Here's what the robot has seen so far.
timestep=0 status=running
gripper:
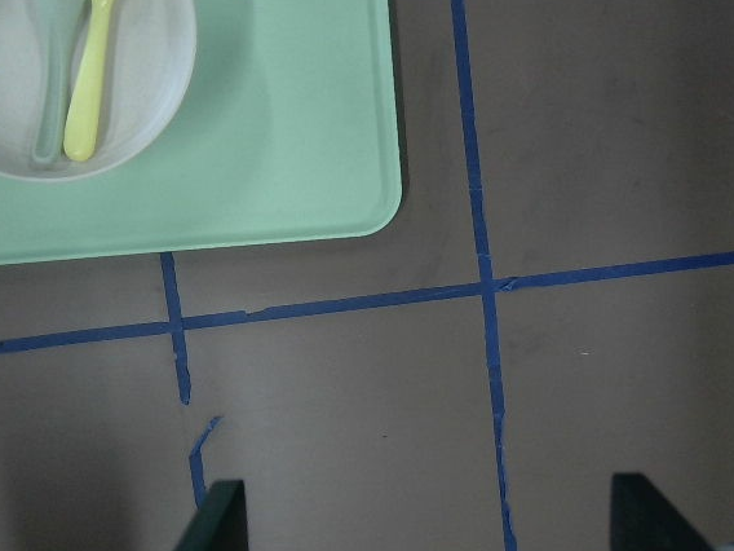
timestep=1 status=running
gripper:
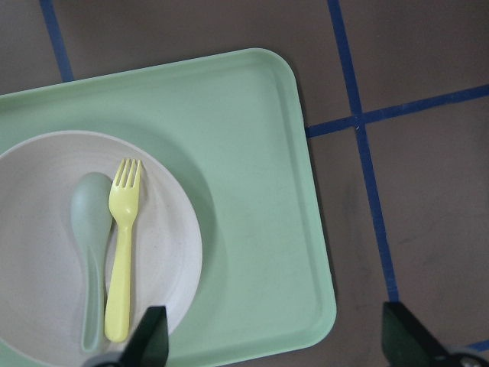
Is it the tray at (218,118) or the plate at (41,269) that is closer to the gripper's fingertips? the tray
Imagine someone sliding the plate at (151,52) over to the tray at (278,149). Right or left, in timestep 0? right
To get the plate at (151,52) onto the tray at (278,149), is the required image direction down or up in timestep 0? down
